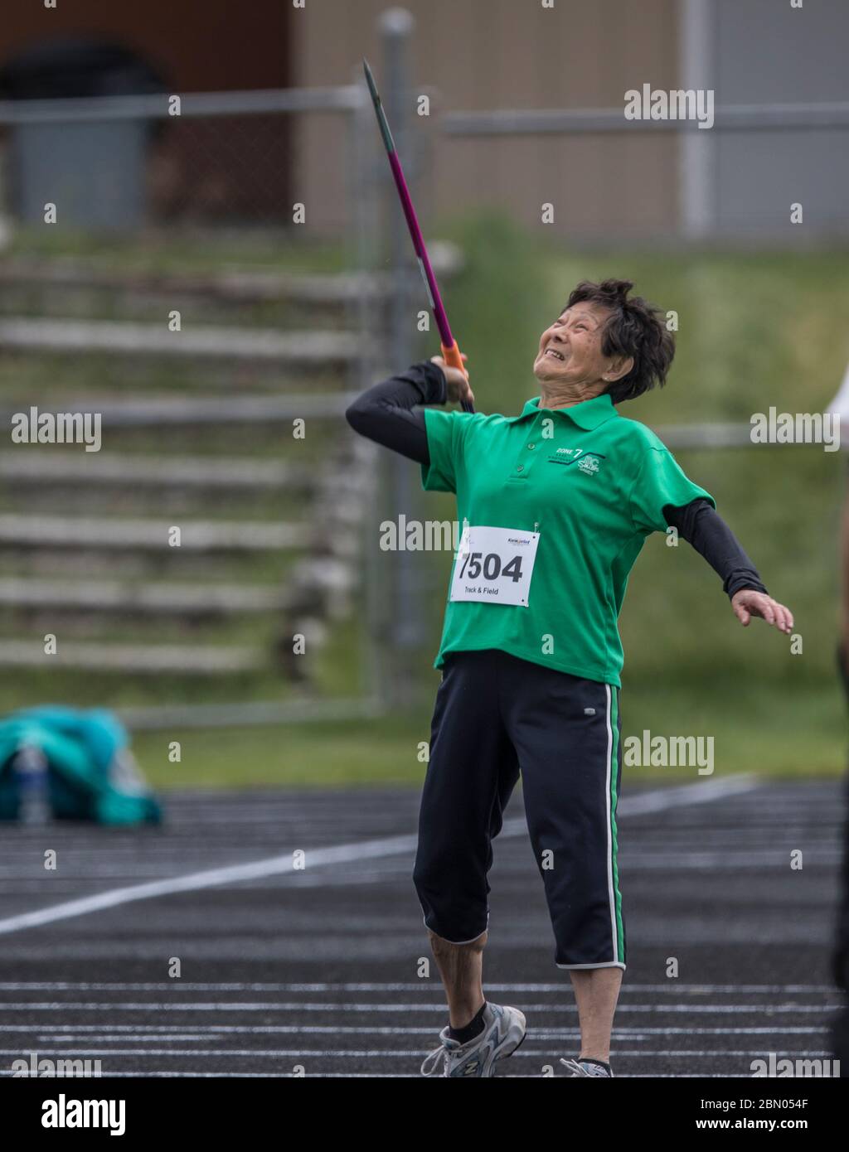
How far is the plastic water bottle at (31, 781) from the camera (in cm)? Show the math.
Edges: (30, 745), (35, 826)
Real span ≈ 39.6 cm
Apparent span = √((35 - 30)² + (826 - 745)²) = 81 px
Focal length ≈ 2220 px
Depth = focal length · real span / apparent span = 2220 · 39.6 / 81 = 1085.3 cm
